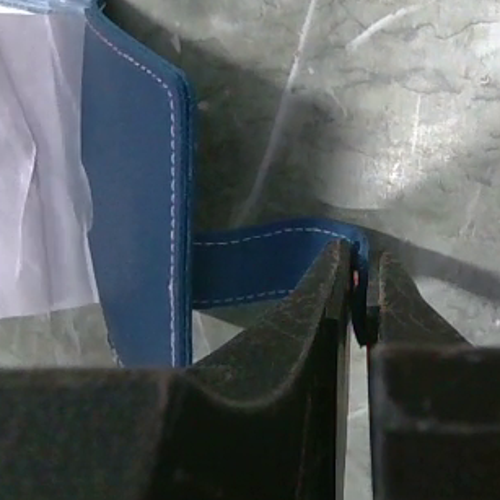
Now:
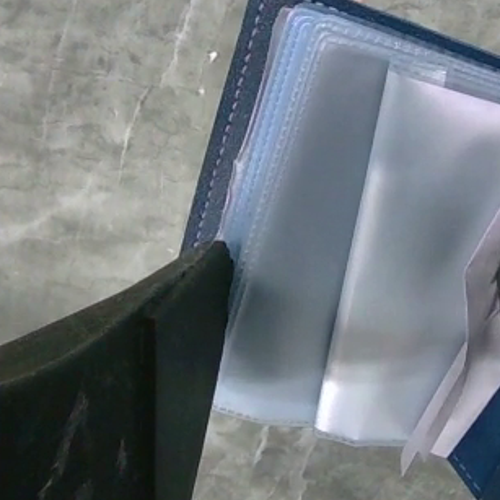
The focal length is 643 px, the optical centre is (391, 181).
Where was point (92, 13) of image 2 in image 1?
out of view
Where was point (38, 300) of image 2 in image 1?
out of view
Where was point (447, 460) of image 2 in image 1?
hidden
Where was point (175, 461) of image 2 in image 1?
on the gripper
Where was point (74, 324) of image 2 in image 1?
on the gripper
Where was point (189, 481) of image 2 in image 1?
on the gripper
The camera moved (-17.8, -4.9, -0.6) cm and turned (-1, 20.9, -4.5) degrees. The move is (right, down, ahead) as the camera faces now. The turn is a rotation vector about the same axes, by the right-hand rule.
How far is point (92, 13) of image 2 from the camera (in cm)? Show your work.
Same point in image 1: out of view, so can't triangulate
Estimated depth ≈ 15.6 cm
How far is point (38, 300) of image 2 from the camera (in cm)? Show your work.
Same point in image 1: out of view, so can't triangulate
Estimated depth ≈ 18.8 cm
